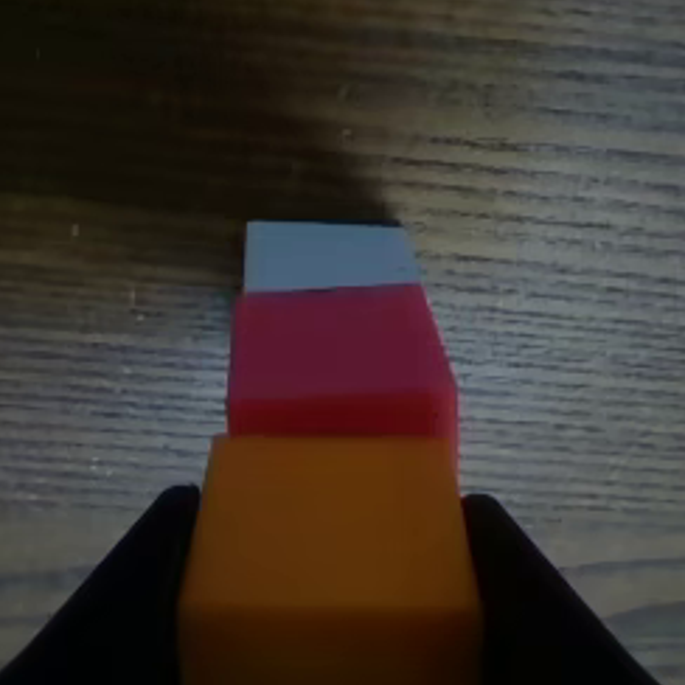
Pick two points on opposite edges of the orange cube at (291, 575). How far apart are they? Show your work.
Actual size ≈ 2.5 cm
Opposite edges: (186, 575), (473, 575)
Apparent size = 473 − 186 = 287 px
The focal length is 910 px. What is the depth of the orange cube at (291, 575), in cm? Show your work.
Depth = focal length × actual size / apparent size = 910 × 2.5 / 287 = 7.9 cm
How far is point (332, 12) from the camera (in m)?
0.136
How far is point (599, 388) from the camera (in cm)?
16.1
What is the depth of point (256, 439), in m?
0.096
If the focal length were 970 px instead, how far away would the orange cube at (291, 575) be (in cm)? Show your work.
Depth = focal length × actual size / apparent size = 970 × 2.5 / 287 = 8.4 cm
